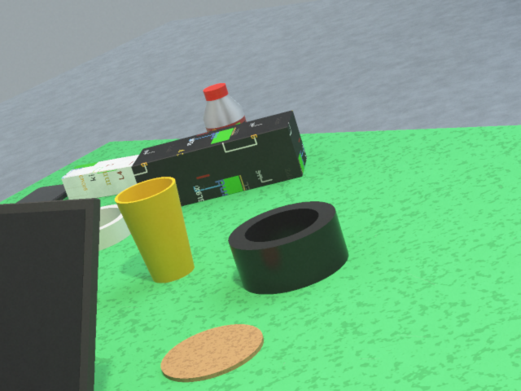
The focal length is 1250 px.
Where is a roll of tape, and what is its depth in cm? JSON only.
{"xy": [291, 253], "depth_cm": 118.1}
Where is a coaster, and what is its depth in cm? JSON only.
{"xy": [212, 353], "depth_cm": 110.5}
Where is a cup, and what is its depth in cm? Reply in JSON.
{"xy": [158, 227], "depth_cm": 128.7}
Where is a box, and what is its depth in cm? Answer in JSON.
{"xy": [227, 159], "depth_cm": 151.6}
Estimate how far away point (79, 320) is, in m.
1.025
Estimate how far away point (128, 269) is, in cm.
138.8
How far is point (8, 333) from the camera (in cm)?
107.6
